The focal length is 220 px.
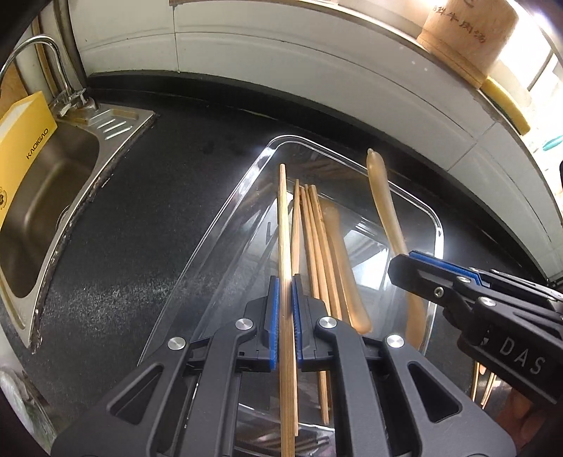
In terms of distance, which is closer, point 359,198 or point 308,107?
point 359,198

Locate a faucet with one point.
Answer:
(60, 70)

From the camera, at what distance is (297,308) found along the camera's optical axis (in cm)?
9.2

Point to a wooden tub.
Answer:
[468,35]

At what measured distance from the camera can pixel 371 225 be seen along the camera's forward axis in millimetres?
227

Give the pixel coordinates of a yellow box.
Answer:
[21, 141]

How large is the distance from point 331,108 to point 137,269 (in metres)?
0.292

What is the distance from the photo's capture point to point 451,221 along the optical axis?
0.859 feet

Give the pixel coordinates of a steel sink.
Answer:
[53,183]

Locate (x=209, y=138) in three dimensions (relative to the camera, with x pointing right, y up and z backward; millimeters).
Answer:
(-91, 114, -247)

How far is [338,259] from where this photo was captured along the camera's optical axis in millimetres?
196

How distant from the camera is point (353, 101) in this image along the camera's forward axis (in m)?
0.227

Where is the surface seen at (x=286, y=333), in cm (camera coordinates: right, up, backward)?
(0.3, -5.9, -11.0)

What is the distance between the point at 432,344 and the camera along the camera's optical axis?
7.15 inches

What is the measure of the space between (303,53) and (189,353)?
0.284m

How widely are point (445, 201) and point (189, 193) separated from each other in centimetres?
36.5

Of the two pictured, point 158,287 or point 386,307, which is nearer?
point 158,287

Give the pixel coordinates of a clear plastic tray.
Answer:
[435, 225]

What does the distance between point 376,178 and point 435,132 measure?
0.177 m

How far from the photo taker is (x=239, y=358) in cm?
6.4

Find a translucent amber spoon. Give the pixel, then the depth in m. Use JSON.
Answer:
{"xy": [341, 260], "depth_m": 0.196}

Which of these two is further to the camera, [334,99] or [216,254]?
[334,99]

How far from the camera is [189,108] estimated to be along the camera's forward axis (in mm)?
267
